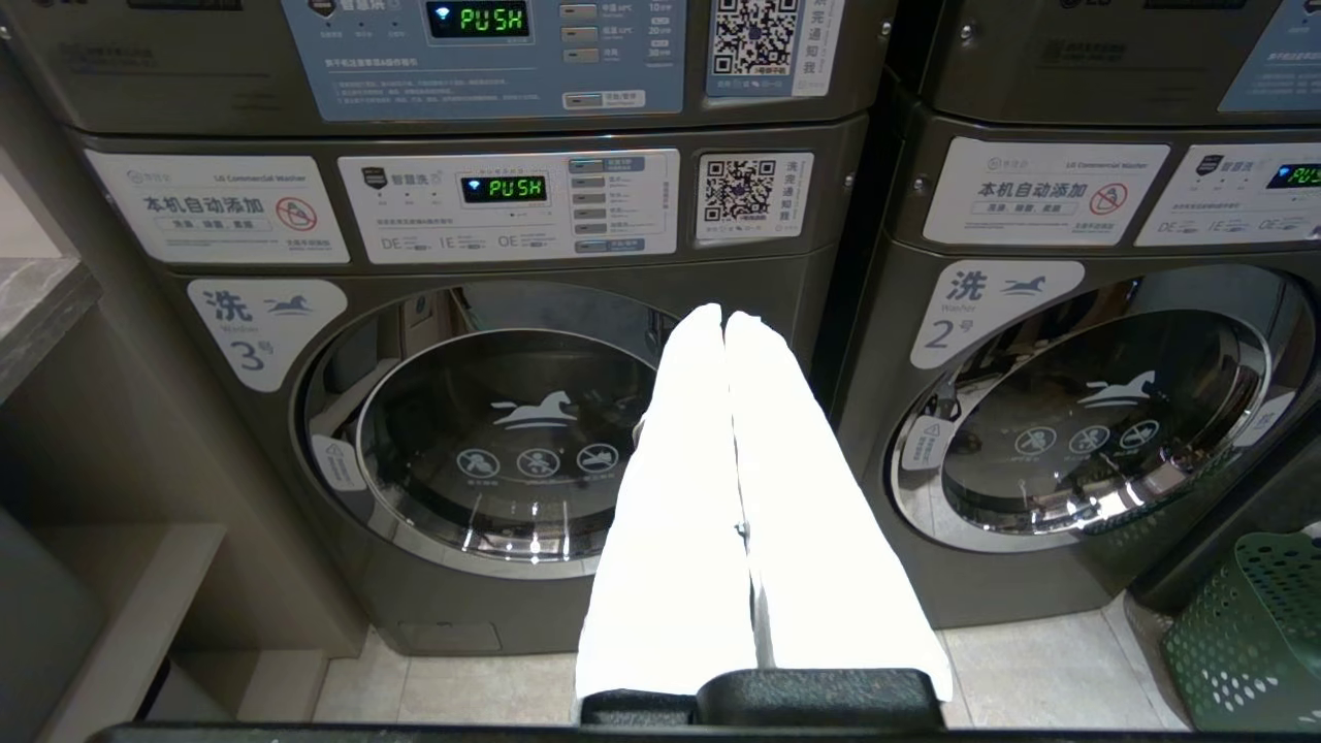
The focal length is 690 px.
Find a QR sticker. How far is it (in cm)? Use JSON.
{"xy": [764, 32], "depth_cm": 51.1}
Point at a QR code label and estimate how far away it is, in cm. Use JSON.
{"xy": [754, 184], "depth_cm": 60.3}
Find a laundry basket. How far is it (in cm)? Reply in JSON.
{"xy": [1241, 646], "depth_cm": 104.8}
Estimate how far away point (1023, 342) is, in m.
0.762
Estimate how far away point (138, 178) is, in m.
0.553
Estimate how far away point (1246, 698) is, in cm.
104.7
